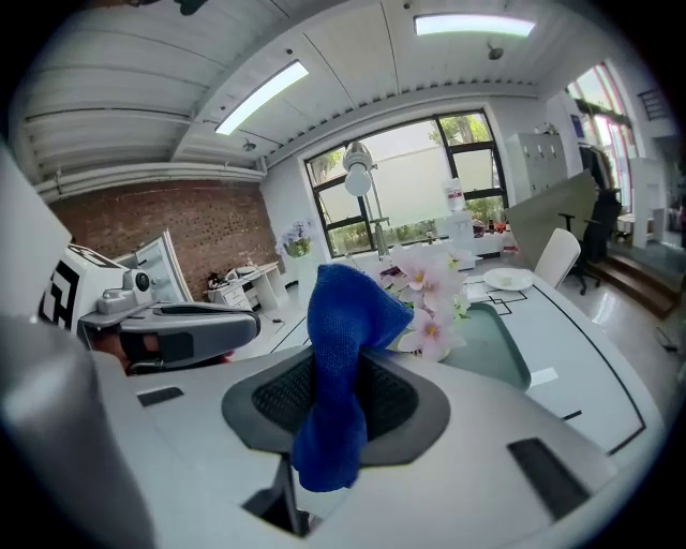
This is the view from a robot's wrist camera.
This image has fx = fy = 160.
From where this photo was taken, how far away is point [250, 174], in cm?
258.5 cm
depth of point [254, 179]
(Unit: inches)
113.8 in
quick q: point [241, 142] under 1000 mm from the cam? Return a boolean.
false
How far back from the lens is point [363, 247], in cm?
324.5 cm
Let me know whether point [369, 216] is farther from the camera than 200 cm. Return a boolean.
true
